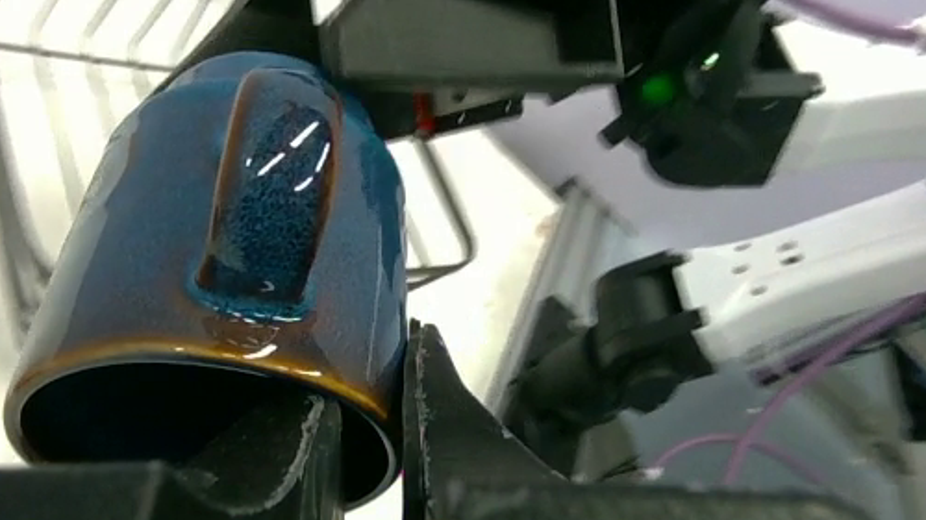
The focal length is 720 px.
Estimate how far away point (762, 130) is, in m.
0.311
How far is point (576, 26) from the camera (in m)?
0.189
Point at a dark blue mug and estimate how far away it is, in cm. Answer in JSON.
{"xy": [230, 267], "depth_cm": 10.6}
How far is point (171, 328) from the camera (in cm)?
10.0
